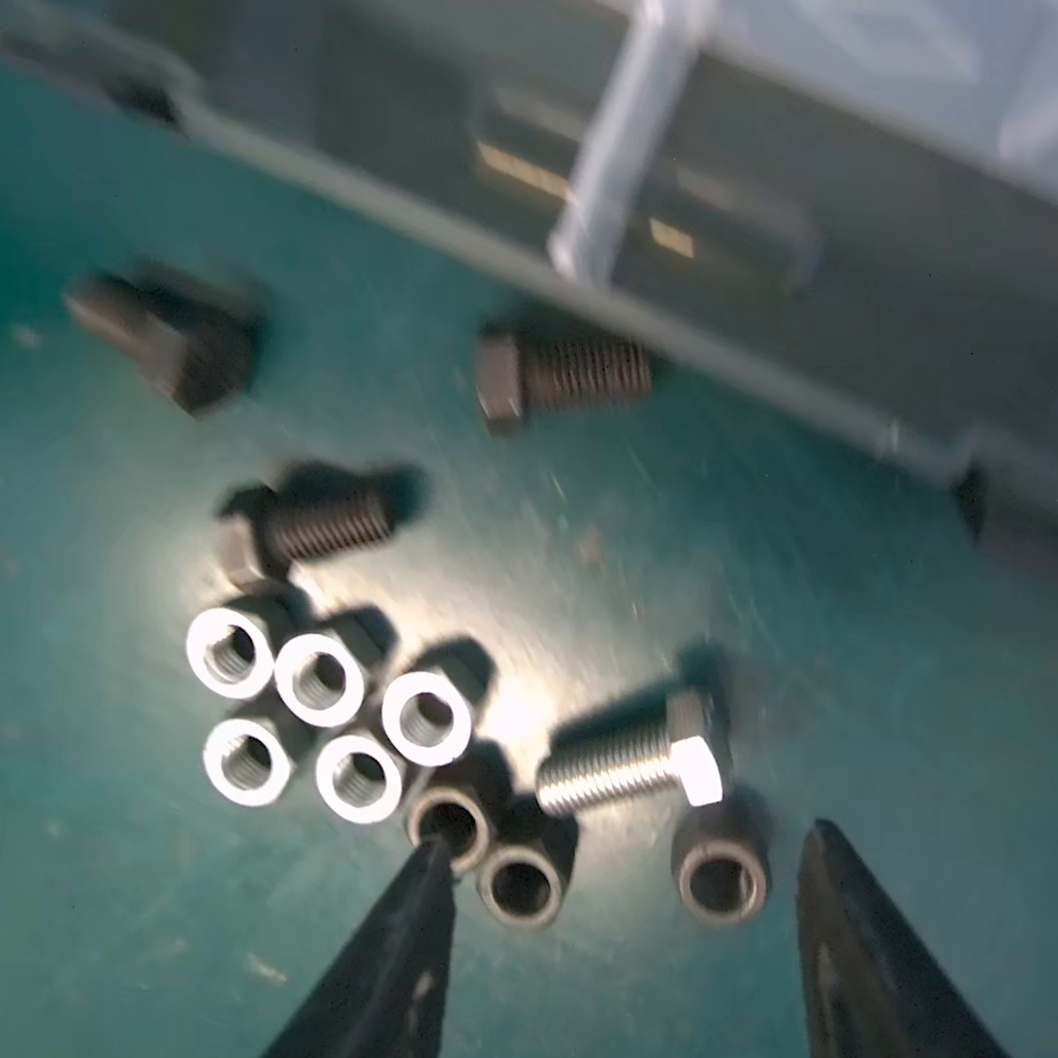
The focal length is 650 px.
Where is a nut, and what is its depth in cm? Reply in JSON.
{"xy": [331, 658], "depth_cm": 18.4}
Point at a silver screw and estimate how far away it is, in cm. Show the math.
Location: (660, 755)
Opposite edges: (547, 758), (725, 745)
Size in the image = sqrt((725 - 547)^2 + (758 - 745)^2) = 178 px
Physical size ≈ 4.7 cm
Depth = focal length * physical size / size in the image = 650 * 4.7 / 178 = 17.2 cm
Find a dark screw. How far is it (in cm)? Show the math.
Location: (570, 371)
Opposite edges: (477, 382), (651, 382)
Size in the image = 651 - 477 = 174 px
Physical size ≈ 4.0 cm
Depth = focal length * physical size / size in the image = 650 * 4.0 / 174 = 14.9 cm
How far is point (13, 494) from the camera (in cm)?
18.8
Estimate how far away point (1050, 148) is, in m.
0.134
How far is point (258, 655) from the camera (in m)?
0.176
